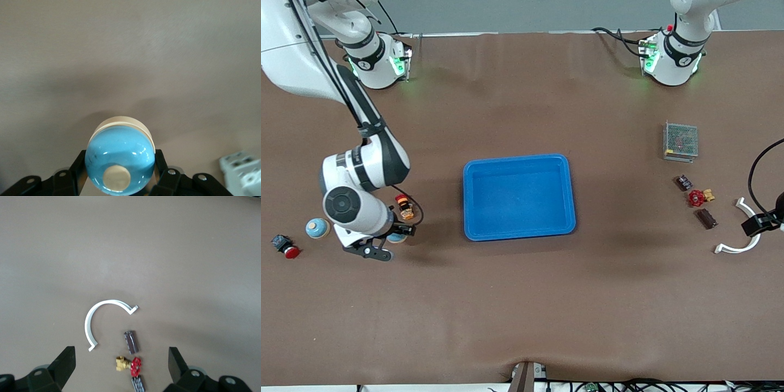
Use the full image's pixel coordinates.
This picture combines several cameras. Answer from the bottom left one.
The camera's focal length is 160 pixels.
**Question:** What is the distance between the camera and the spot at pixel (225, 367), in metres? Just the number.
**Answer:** 0.429

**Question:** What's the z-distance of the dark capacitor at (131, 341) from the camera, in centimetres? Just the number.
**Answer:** 45.3

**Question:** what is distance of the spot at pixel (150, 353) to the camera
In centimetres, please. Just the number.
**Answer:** 46.7

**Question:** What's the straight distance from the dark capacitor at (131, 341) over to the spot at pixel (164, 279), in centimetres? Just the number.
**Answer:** 20.0

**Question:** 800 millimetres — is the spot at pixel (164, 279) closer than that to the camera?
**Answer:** yes

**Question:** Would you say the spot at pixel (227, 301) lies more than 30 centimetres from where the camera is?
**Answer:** yes

